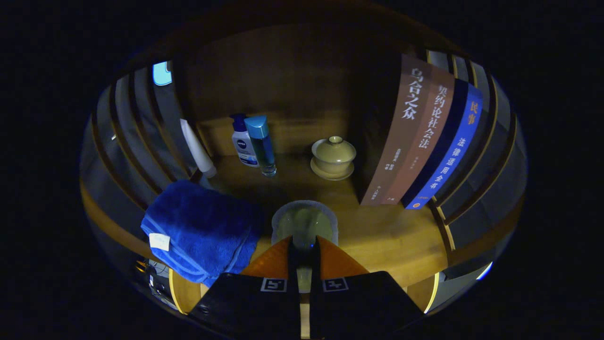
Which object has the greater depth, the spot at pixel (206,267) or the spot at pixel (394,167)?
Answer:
the spot at pixel (394,167)
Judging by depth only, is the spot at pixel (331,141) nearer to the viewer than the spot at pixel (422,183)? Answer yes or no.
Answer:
no
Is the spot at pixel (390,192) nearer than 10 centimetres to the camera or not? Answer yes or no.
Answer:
no
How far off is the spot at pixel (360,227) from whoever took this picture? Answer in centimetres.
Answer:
21.7 centimetres
